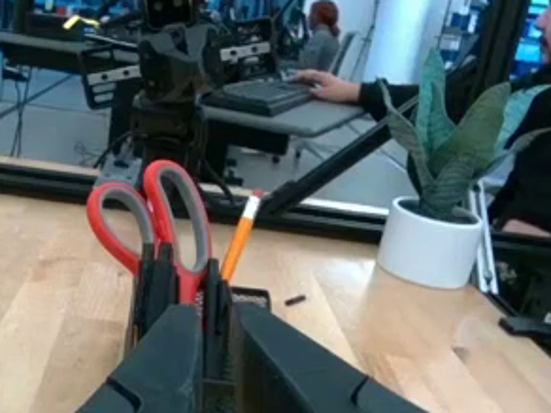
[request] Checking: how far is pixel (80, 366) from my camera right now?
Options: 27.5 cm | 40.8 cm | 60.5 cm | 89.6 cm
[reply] 40.8 cm
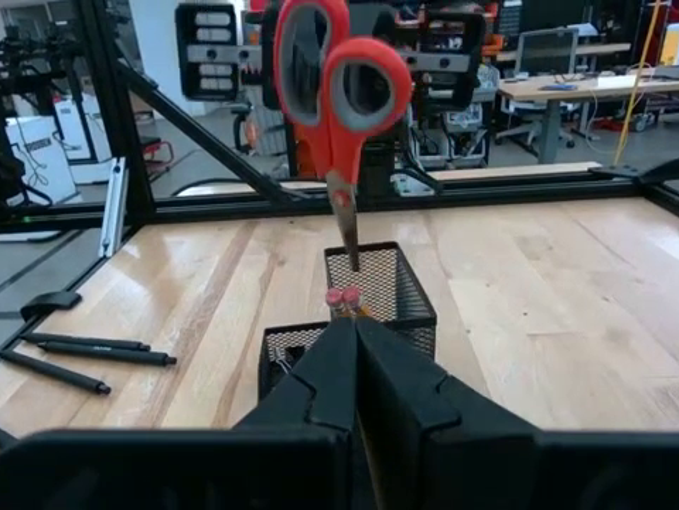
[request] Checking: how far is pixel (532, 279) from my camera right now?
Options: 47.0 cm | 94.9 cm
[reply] 47.0 cm
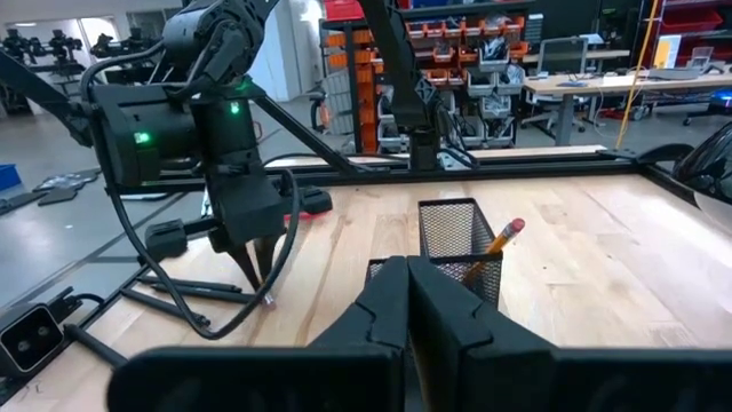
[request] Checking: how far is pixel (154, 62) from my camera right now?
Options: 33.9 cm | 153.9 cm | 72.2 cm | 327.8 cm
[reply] 33.9 cm
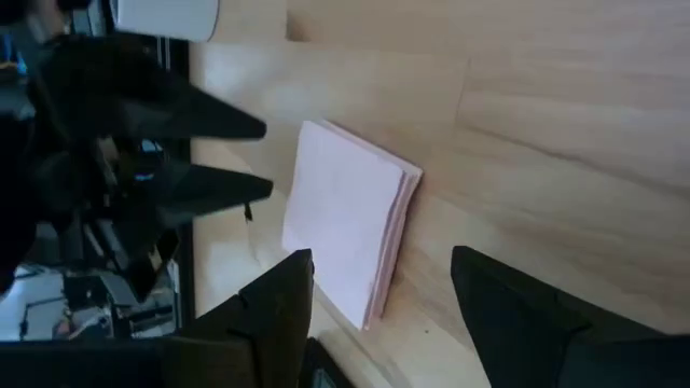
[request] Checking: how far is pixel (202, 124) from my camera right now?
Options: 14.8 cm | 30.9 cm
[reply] 14.8 cm
